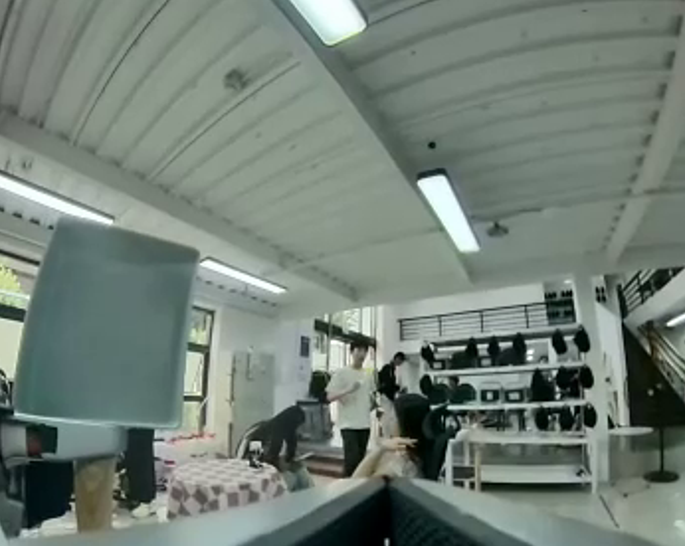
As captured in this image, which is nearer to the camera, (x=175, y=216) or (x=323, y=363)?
(x=175, y=216)

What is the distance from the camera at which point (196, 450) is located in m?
3.91

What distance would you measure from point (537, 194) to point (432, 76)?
1.59m

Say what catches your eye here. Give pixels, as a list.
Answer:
- pan (109, 323)

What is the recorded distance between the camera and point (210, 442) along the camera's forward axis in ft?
13.42

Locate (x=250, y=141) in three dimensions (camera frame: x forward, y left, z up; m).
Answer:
(2.214, 0.696, 0.989)

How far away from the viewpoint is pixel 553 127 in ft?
5.69

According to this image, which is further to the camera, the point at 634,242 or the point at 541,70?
the point at 634,242

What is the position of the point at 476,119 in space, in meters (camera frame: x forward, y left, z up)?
(1.843, -0.861, 1.076)

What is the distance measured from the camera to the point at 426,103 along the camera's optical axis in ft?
5.89

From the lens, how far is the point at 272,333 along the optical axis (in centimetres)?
542.5

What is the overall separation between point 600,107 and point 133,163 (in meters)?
3.53

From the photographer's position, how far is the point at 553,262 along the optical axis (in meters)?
3.49

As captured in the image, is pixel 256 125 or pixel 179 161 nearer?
pixel 256 125

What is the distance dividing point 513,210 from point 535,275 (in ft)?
5.13

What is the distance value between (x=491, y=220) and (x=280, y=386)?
14.131ft

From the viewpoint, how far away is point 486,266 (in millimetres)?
4010

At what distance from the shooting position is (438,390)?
3.32 m
